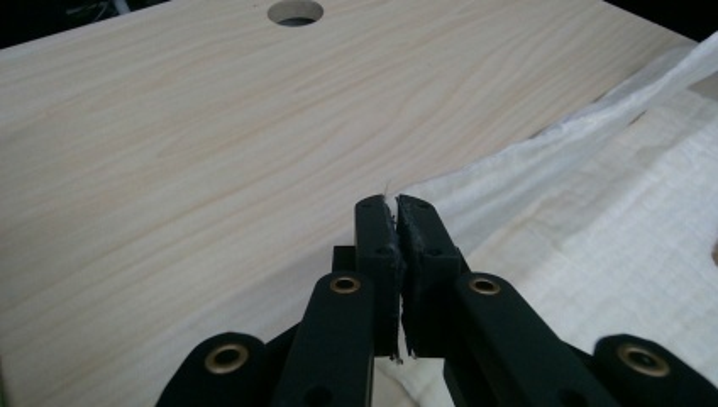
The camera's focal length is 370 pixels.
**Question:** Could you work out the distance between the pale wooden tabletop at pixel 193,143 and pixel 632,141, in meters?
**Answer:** roughly 0.285 meters

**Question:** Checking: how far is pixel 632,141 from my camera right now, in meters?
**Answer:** roughly 0.240 meters

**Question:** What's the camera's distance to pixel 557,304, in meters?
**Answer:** roughly 0.175 meters

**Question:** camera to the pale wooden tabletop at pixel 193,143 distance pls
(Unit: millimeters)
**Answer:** roughly 231 millimeters

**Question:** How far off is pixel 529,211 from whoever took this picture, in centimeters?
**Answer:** roughly 20.6 centimeters

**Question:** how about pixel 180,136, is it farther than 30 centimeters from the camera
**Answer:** no

